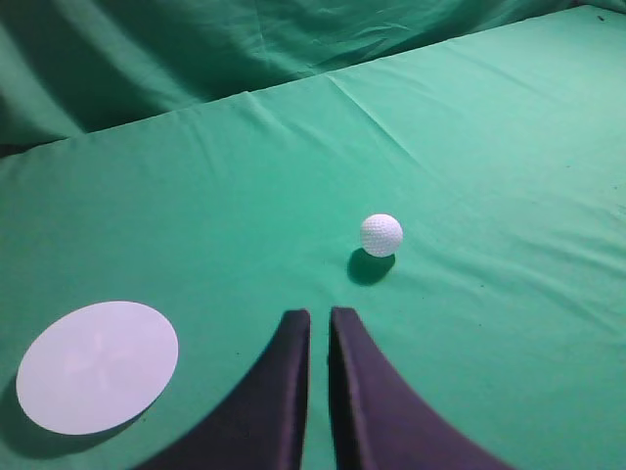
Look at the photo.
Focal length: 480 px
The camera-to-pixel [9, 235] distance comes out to 53.0 centimetres.
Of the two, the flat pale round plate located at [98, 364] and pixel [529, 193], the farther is pixel [529, 193].
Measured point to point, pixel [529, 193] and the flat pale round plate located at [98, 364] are 43.8 centimetres apart.
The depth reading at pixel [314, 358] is 37.8 centimetres.
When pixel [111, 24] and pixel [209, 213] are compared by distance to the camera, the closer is pixel [209, 213].
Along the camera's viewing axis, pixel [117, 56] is 67.3 centimetres out.
